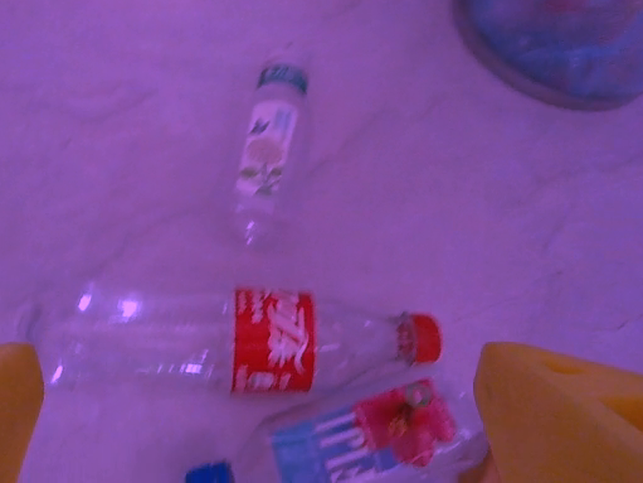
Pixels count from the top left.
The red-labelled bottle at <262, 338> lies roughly 18.0 centimetres from the fingertips.
